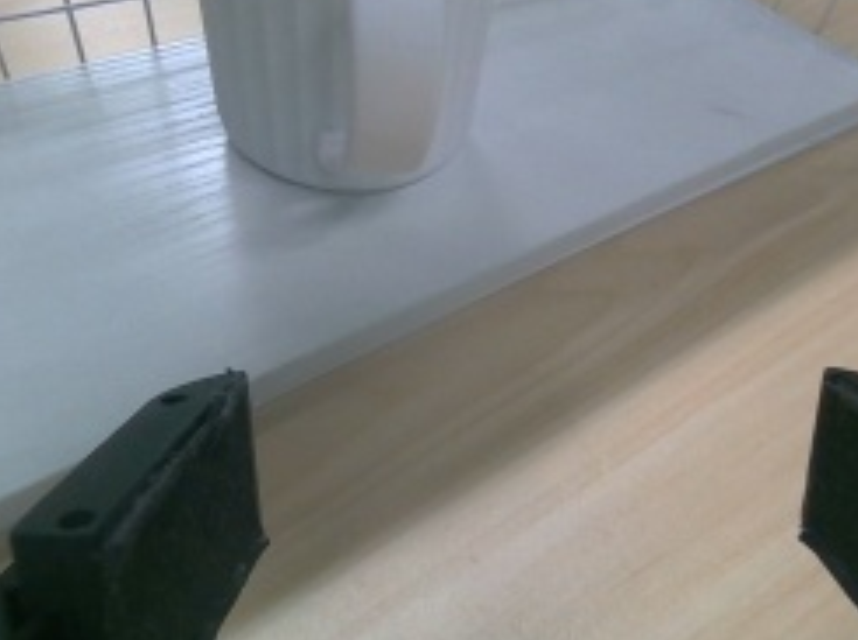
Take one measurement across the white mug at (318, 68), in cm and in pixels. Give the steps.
Physical size ≈ 7.7 cm
Edges: (211, 68), (478, 68)
Size in pixels = 478 - 211 = 267 px
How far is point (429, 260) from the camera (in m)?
0.22
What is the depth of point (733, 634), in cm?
17.8
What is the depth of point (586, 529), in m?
0.19
